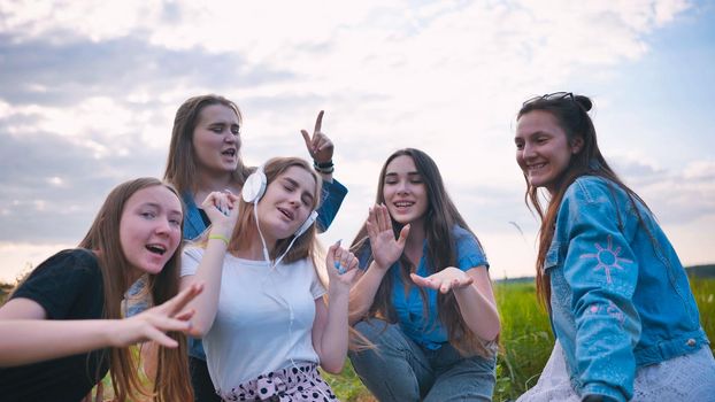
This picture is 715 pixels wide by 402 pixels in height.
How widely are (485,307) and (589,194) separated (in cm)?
124

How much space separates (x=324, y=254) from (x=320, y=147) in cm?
115

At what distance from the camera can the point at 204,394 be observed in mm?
4207

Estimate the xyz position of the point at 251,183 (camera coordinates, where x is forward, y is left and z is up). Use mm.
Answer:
(3779, 516, 86)

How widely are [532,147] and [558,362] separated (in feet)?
2.98

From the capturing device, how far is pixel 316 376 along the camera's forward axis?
12.0ft

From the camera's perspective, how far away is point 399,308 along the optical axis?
4.32m

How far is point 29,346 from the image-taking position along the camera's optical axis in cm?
253

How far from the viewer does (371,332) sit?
4.19 metres

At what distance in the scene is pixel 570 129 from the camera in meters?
3.34

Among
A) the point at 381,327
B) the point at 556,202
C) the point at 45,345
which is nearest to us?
the point at 45,345

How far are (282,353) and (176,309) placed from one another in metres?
1.22

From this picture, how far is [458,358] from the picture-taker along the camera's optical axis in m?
4.25

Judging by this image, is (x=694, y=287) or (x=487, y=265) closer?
(x=487, y=265)

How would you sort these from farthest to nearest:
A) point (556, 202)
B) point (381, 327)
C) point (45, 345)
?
point (381, 327)
point (556, 202)
point (45, 345)

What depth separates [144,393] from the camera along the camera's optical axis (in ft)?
11.4

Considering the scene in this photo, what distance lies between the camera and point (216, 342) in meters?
3.57

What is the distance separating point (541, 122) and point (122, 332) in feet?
6.38

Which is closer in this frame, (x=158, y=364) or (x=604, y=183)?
(x=604, y=183)

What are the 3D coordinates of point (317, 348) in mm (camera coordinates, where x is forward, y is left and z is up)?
(3775, 192, -716)

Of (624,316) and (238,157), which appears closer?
(624,316)

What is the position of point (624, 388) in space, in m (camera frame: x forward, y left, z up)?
(2.43, -0.83, -0.59)

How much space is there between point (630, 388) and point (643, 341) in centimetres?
38
